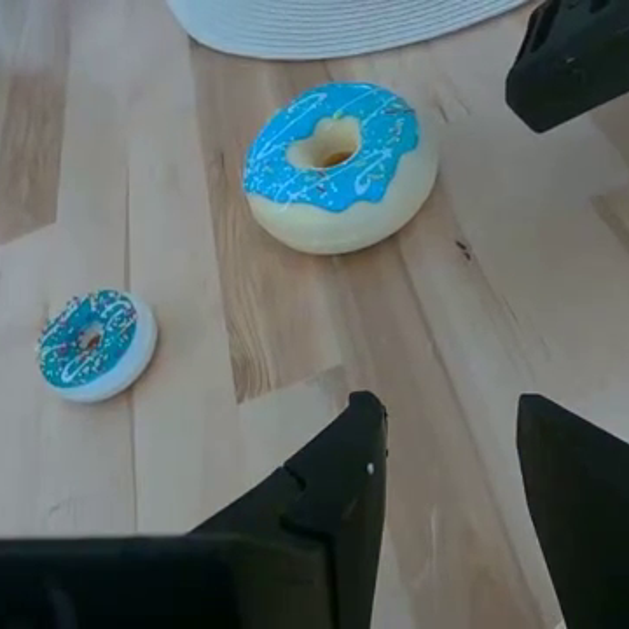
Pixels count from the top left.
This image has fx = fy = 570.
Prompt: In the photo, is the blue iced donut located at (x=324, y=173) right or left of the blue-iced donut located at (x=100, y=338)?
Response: right

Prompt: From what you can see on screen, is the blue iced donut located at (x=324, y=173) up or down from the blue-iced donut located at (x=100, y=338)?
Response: up

